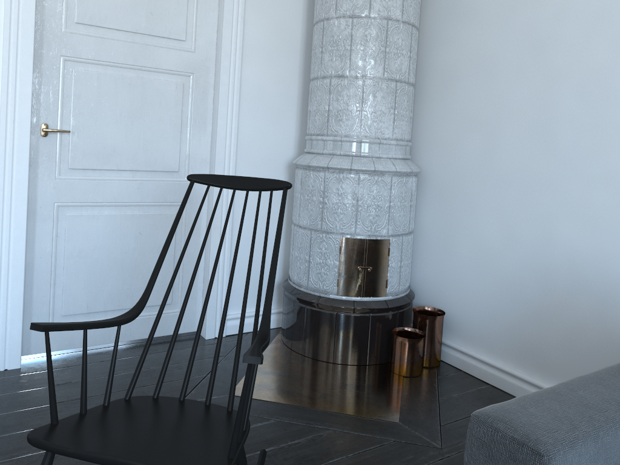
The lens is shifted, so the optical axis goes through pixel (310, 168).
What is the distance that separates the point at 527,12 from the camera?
2569mm

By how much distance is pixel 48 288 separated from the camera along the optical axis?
8.62 feet

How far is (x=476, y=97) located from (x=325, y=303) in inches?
52.9

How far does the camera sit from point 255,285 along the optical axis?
10.5 ft

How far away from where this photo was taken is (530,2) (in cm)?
255

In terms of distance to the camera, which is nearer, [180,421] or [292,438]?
[180,421]

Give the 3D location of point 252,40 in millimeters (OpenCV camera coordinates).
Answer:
(-330, -743, 3078)

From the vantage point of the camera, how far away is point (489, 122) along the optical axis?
8.97 ft

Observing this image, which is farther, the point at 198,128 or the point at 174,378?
the point at 198,128

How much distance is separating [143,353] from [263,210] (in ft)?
5.21

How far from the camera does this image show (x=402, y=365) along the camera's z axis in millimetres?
2684

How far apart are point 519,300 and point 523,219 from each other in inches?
15.3

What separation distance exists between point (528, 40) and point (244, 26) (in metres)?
1.52

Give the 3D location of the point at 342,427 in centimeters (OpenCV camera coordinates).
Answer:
(13, 105, 216)

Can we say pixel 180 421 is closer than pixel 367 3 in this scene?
Yes

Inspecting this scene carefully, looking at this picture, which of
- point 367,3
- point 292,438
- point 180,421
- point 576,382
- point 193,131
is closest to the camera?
point 180,421

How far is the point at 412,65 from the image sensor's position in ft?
9.65

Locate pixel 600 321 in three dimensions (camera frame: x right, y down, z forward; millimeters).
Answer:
(1216, 638, 2233)

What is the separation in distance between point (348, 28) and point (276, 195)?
42.5 inches

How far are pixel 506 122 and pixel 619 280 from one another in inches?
34.7

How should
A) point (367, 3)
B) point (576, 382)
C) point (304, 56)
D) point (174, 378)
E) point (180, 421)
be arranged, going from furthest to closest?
point (304, 56), point (367, 3), point (174, 378), point (576, 382), point (180, 421)

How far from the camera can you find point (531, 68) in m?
2.54

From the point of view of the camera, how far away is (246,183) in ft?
6.31
